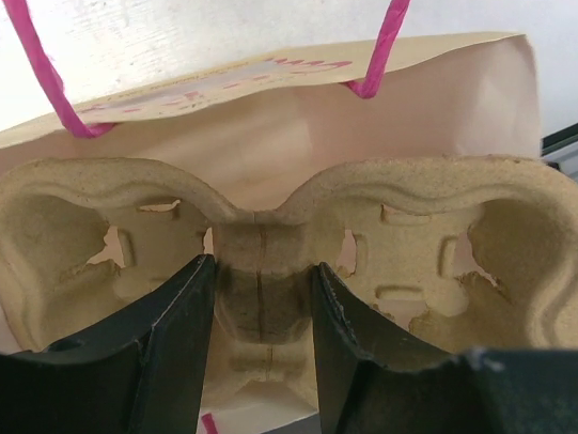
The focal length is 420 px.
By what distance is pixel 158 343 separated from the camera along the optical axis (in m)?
0.077

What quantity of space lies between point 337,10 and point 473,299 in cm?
33.2

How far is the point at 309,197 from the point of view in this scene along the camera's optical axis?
0.425 ft

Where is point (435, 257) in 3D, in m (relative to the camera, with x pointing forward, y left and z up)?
(0.172, -0.059, -0.016)

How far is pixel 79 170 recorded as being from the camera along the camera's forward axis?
13.4cm

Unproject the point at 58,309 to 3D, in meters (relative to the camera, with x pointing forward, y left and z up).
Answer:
(0.173, 0.097, -0.039)

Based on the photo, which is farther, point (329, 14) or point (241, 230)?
point (329, 14)

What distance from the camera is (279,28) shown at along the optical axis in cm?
39.2

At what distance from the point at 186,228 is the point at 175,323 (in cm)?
7.6

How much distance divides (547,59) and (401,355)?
561 millimetres

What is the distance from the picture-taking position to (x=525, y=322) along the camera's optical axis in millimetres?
145

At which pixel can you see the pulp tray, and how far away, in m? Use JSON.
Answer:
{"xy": [450, 247], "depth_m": 0.169}

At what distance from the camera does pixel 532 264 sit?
0.142m

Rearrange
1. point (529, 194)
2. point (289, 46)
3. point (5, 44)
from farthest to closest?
1. point (289, 46)
2. point (5, 44)
3. point (529, 194)

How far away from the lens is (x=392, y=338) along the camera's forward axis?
8.0 centimetres

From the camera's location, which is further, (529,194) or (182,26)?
(182,26)

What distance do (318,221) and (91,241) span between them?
10.4cm

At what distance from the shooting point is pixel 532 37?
487 mm
